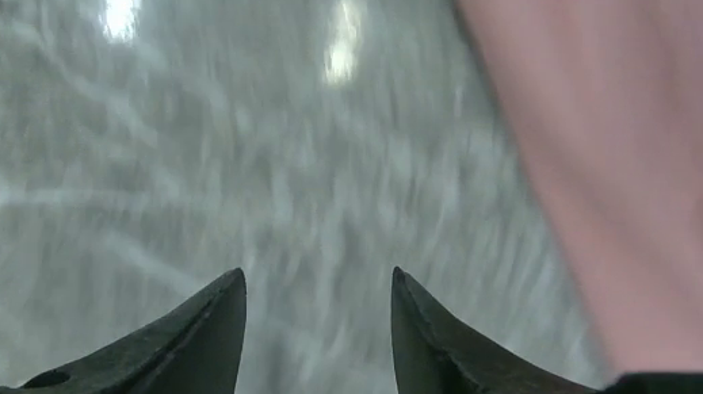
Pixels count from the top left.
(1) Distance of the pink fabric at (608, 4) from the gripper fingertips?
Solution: 8 inches
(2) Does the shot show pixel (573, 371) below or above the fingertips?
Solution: below
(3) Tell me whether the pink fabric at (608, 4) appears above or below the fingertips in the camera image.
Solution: above
